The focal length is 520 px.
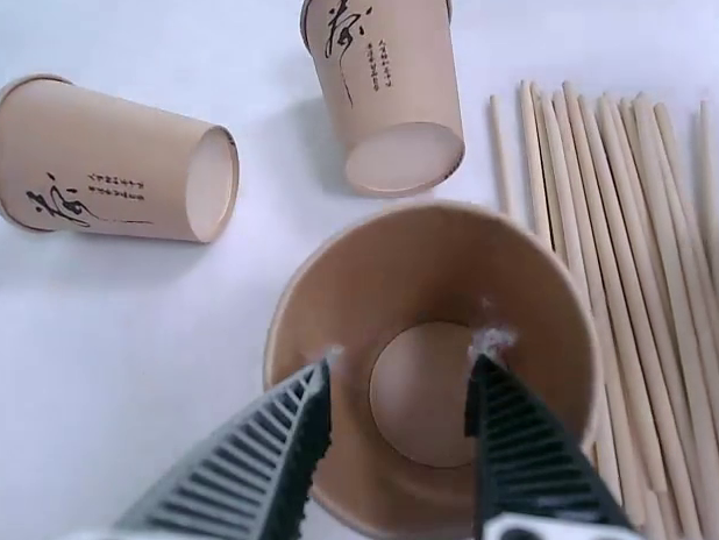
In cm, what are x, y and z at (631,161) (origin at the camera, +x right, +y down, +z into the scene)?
(12.2, -4.9, 23.7)

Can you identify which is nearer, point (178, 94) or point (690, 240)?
point (690, 240)

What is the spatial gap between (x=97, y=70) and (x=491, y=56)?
0.817 feet

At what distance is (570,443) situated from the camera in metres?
0.095

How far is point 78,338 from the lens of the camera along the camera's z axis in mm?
240

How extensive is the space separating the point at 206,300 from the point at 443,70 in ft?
0.476

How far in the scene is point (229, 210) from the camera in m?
0.260

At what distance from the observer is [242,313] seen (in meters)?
0.232

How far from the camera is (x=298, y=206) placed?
258 mm

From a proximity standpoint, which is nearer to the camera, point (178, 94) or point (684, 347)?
point (684, 347)

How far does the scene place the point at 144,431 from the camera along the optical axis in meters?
0.212

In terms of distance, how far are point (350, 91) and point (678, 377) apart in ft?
0.538

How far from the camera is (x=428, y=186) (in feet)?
0.802

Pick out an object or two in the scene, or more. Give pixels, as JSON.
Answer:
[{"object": "upright cup", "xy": [429, 274]}]

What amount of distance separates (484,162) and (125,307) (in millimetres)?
182

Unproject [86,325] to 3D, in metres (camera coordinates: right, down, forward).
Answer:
(-0.125, 0.025, 0.242)

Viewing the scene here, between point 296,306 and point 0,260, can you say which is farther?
point 0,260

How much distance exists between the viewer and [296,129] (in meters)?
0.286
